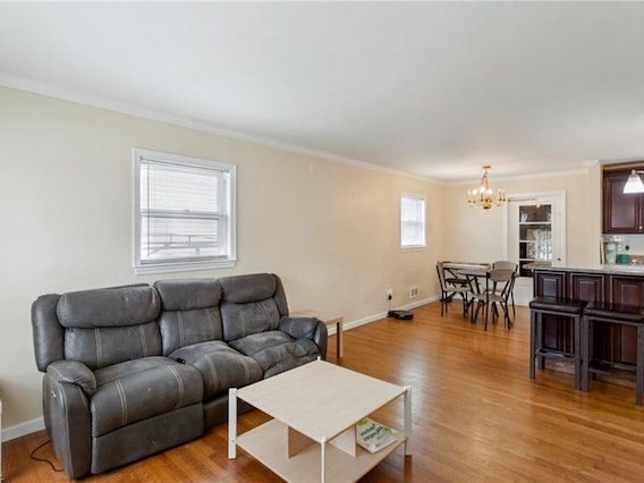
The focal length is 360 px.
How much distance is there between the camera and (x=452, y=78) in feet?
8.27

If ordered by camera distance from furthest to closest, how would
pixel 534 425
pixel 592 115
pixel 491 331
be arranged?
pixel 491 331 > pixel 592 115 > pixel 534 425

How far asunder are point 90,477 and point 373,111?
331 centimetres

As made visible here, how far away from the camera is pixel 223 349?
2908 millimetres

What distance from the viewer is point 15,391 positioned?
101 inches

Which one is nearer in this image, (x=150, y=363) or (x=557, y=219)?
(x=150, y=363)

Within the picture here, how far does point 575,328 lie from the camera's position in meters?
3.34

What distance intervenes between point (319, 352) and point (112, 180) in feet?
7.59

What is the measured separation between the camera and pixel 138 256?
317 centimetres

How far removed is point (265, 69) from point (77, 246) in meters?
1.98

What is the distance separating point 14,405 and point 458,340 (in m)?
4.49

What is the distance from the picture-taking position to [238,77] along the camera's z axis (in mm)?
2535

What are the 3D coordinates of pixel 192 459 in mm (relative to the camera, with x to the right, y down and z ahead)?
(-813, 1369, 2284)

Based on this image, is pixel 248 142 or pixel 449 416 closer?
pixel 449 416

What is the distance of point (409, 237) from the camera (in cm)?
671

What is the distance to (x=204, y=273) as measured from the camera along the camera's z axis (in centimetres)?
364

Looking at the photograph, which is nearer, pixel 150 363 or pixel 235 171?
pixel 150 363

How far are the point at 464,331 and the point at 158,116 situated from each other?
464cm

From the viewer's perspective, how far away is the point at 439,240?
748 centimetres

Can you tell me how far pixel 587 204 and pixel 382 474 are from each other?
5.73m

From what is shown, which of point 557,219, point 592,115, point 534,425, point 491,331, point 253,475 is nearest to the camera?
point 253,475

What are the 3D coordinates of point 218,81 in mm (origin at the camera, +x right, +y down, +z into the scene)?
(-737, -1144, 2588)

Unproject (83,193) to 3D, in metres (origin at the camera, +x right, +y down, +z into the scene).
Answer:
(-1.87, -0.38, 2.87)
